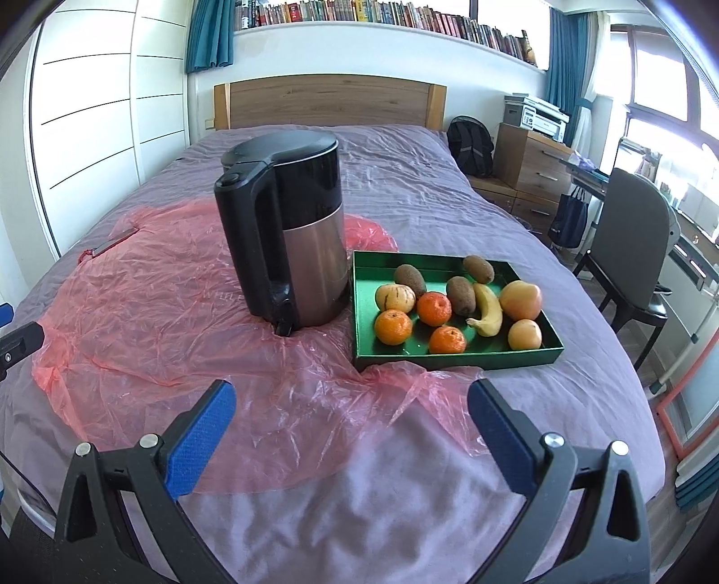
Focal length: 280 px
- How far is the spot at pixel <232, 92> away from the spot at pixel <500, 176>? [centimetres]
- Approximately 193.1cm.
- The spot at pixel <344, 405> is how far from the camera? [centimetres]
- That's 25.5cm.
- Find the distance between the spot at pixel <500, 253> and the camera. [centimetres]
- Depth: 52.8cm.
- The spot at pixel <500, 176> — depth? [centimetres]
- That's 157.4cm.
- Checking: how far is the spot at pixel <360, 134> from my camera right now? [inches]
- Close to 49.8in.
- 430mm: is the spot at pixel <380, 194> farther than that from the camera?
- yes
